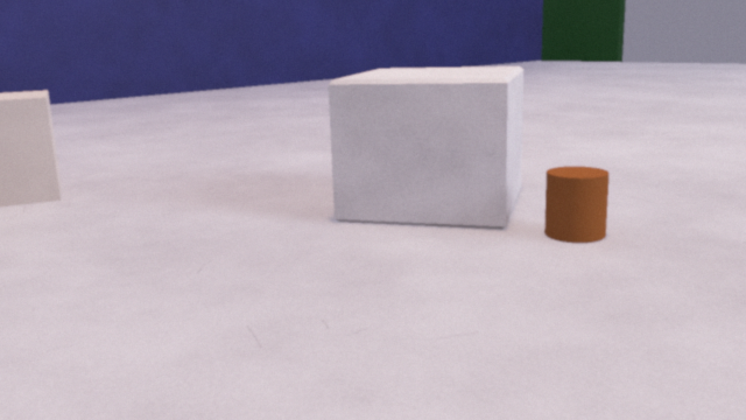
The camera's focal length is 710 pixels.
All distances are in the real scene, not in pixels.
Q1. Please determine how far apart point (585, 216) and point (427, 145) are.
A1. 5 centimeters

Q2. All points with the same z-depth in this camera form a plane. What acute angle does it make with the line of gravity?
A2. 14°

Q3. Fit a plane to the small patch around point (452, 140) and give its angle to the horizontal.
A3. 90°

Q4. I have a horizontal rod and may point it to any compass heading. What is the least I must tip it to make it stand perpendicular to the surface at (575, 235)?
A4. 0°

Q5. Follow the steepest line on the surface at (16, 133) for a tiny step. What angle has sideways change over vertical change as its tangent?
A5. 0°

